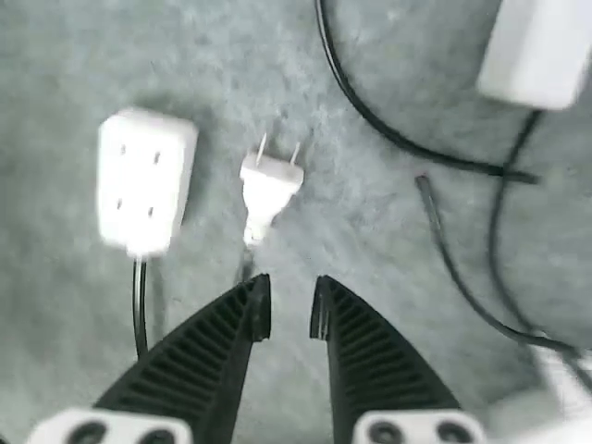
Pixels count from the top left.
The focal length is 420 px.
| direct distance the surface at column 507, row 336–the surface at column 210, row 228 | 6.4 in |
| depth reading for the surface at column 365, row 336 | 4.0 in |
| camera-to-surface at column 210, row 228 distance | 7.7 in |
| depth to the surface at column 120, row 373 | 9.5 in |
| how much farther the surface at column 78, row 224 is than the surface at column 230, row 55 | 1.5 in |
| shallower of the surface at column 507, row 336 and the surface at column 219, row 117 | the surface at column 219, row 117 |
